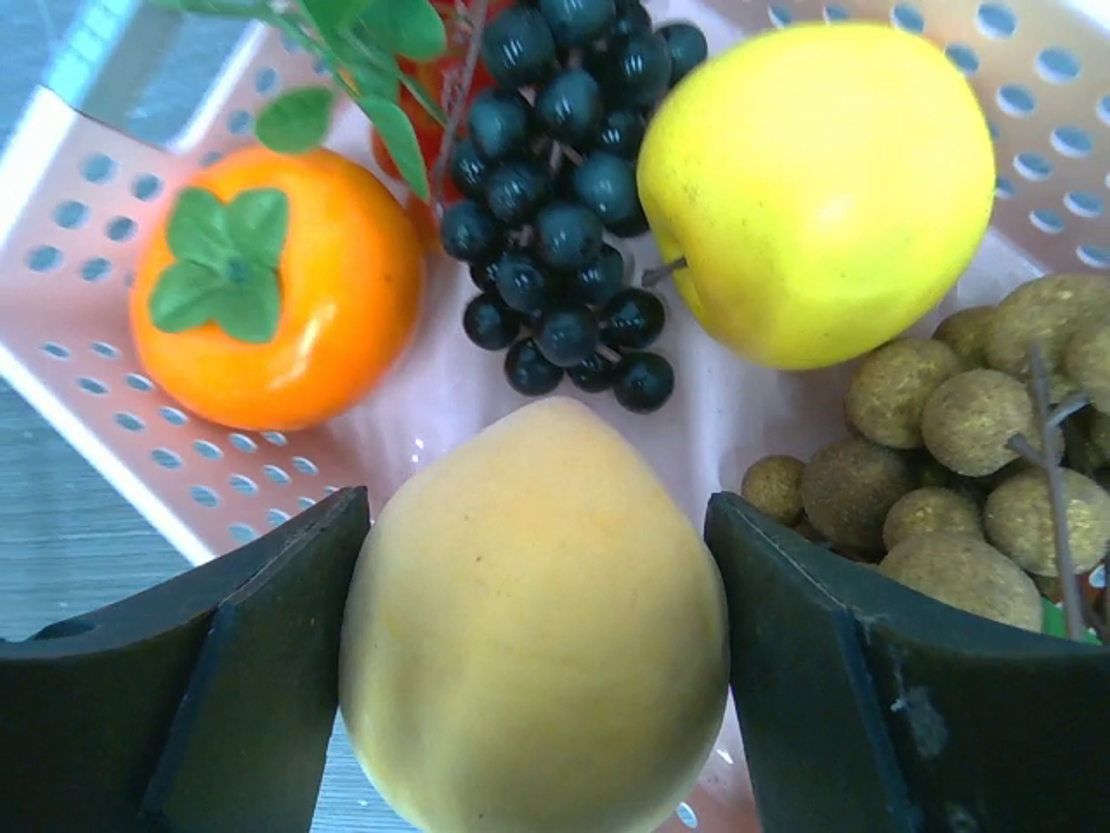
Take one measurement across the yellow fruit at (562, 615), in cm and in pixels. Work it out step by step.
Physical size: about 6.4 cm
Edge pixels: (346, 615), (725, 615)
Apparent size = 725 - 346 = 379 px
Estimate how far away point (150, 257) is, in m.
0.19
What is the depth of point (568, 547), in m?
0.10
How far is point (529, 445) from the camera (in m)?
0.12
